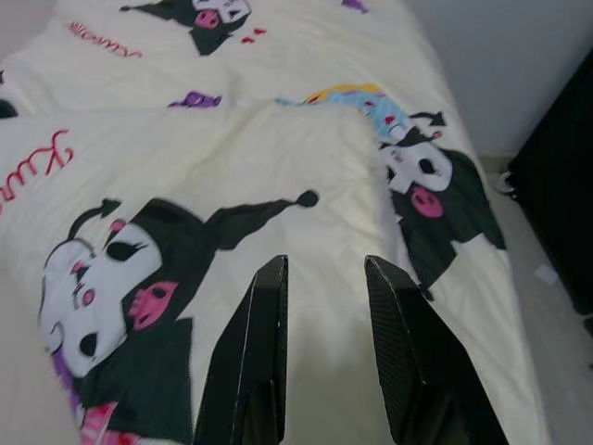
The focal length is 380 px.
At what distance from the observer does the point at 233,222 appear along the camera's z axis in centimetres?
30.7

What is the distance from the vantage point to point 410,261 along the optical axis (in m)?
0.37

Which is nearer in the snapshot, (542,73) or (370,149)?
(370,149)

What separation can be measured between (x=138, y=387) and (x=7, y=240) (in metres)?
0.24

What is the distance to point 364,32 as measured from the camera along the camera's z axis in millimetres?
613

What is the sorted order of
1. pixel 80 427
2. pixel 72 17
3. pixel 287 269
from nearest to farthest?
pixel 287 269 < pixel 80 427 < pixel 72 17

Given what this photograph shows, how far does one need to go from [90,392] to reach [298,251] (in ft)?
0.55

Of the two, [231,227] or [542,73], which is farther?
[542,73]

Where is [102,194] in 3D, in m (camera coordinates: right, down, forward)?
(-0.174, -0.021, 0.335)

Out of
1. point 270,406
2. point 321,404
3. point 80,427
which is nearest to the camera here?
point 270,406

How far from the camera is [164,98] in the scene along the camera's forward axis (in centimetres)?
52.1

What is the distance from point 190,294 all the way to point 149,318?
0.112 feet

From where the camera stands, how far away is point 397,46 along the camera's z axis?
586 millimetres

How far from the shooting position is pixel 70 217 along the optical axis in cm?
32.8

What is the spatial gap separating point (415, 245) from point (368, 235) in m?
0.12

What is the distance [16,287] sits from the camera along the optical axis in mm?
343

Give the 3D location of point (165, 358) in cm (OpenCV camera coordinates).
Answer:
(-8.2, 8.6, 23.2)

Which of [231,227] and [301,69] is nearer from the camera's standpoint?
[231,227]

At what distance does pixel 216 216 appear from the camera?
1.042ft

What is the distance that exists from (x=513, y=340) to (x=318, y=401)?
232 millimetres

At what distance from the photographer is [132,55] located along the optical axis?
22.79 inches

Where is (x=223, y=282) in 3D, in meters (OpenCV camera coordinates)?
(-0.050, 0.043, 0.255)

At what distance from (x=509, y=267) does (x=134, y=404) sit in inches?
14.29
